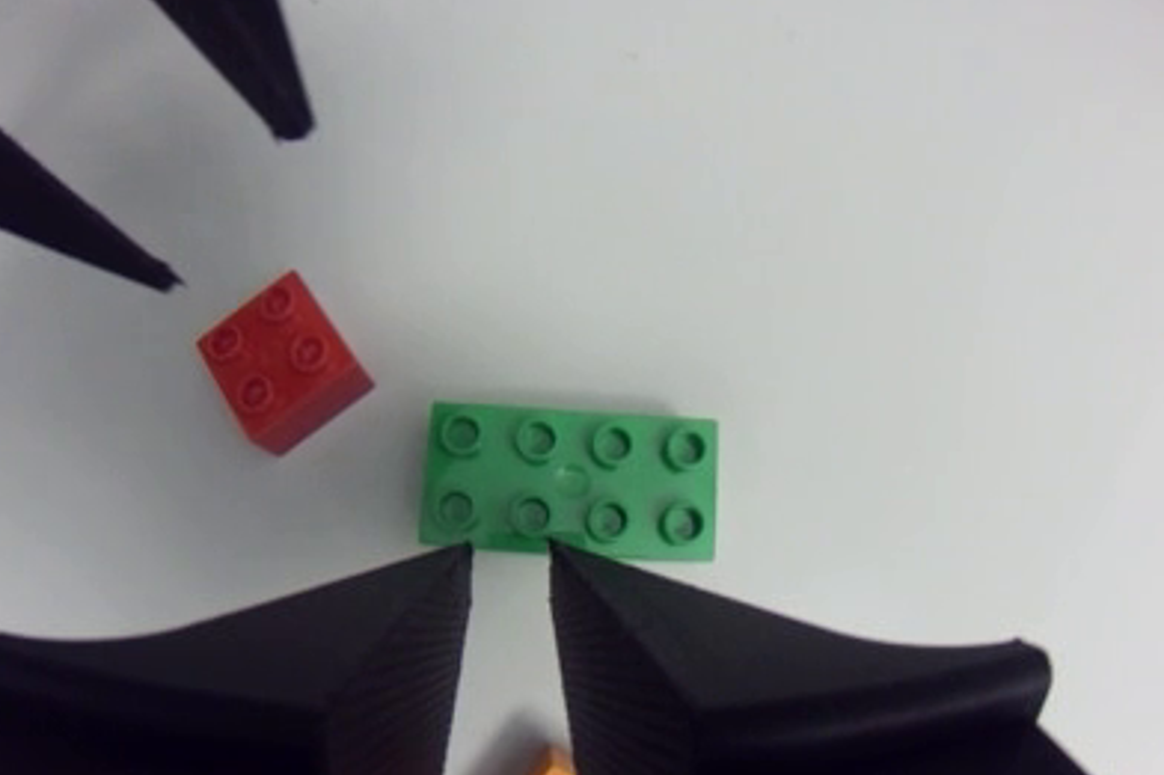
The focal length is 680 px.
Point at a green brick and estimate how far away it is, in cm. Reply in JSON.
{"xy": [595, 479], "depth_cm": 14.2}
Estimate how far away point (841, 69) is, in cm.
19.8
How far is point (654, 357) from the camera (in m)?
0.17
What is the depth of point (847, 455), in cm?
16.1
